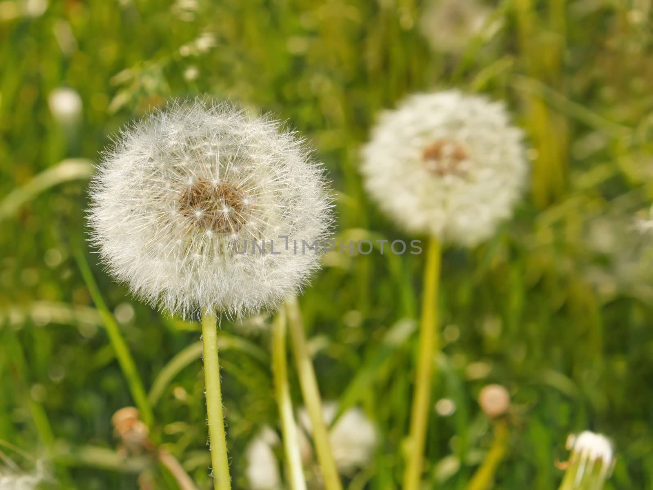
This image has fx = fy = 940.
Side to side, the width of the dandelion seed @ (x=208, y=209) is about five centimetres.
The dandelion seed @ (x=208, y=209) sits eighteen centimetres from the camera.
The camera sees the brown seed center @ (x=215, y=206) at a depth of eighteen centimetres.
